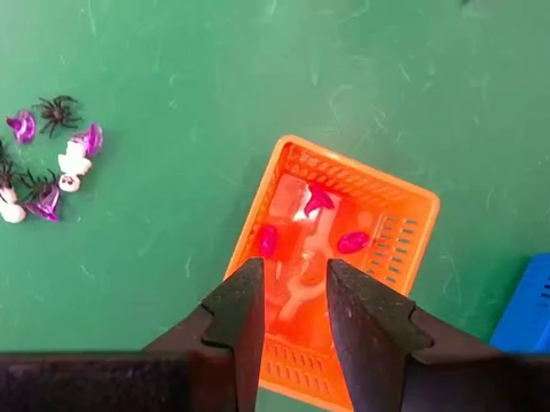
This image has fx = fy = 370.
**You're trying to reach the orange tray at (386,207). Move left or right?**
right

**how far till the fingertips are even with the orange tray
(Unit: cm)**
16.5

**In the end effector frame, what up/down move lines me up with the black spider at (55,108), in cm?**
3.3 up

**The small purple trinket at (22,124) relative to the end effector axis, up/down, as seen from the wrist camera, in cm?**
2.2 up

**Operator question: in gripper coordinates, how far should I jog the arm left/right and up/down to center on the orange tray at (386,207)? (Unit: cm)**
8.2 to the right / 3.8 down

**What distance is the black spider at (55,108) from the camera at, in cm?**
27.0

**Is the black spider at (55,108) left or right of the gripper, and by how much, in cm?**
16.3 to the left

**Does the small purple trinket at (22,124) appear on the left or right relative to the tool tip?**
left

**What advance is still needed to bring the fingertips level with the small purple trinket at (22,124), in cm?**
17.7

